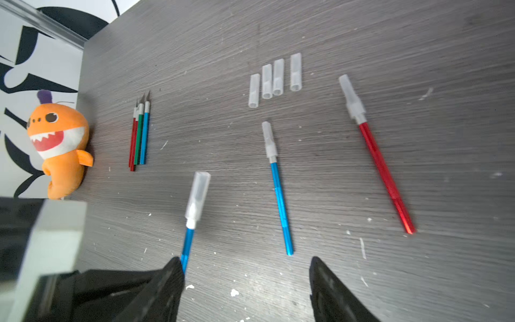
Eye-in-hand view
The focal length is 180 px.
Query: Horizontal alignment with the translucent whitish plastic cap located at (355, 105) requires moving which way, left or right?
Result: Right, no doubt.
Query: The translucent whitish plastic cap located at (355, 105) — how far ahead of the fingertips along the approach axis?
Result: Around 4.5 in forward.
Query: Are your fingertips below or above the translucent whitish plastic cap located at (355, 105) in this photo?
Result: The fingertips appear below the translucent whitish plastic cap located at (355, 105) in the photo.
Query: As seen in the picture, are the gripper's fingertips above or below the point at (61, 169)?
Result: In the picture, the gripper's fingertips are below the point at (61, 169).
